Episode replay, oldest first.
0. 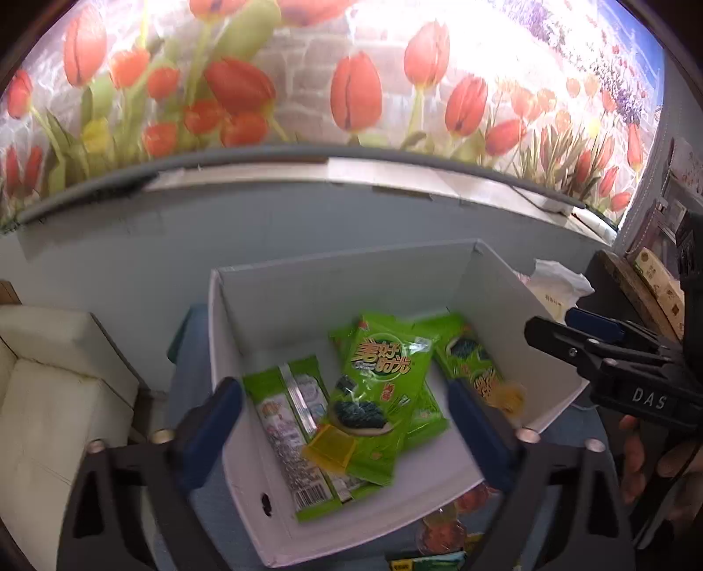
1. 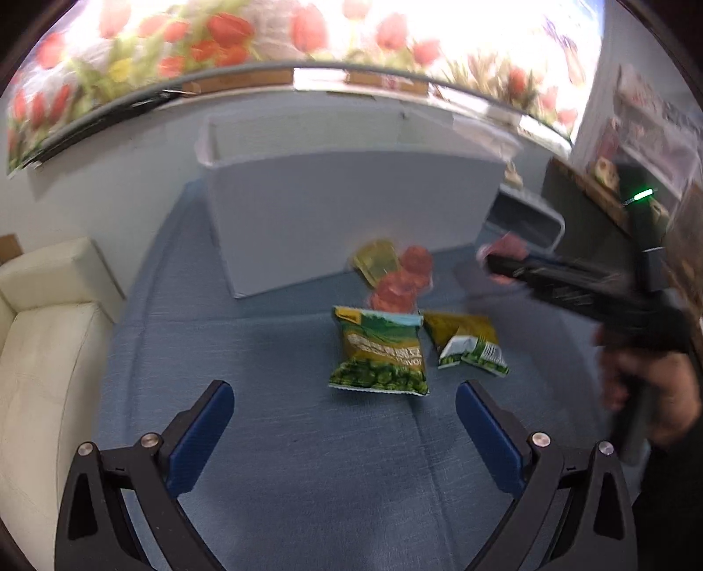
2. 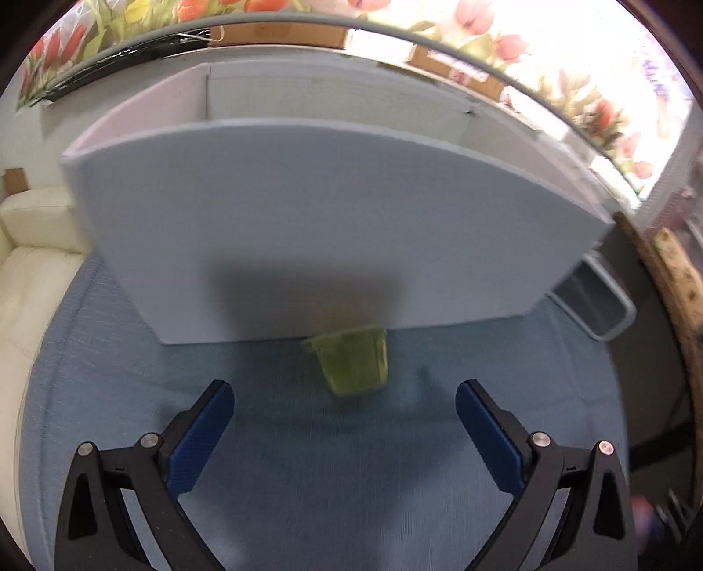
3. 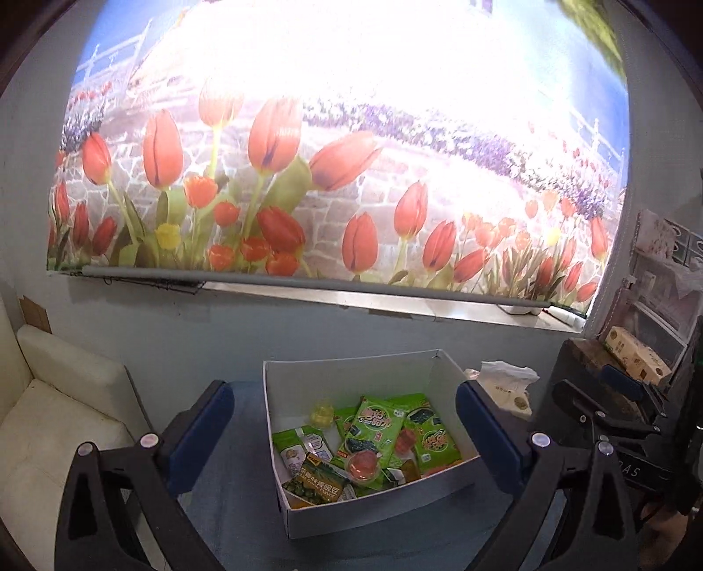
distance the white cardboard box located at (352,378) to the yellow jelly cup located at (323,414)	7 cm.
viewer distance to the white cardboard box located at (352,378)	39 cm.
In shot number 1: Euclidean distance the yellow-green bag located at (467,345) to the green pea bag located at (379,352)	7 cm.
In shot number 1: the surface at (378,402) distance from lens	17 cm.
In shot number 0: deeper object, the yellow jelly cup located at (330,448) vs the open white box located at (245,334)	The open white box.
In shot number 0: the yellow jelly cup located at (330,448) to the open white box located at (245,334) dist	14 cm.
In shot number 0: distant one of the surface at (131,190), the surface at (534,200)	The surface at (534,200).
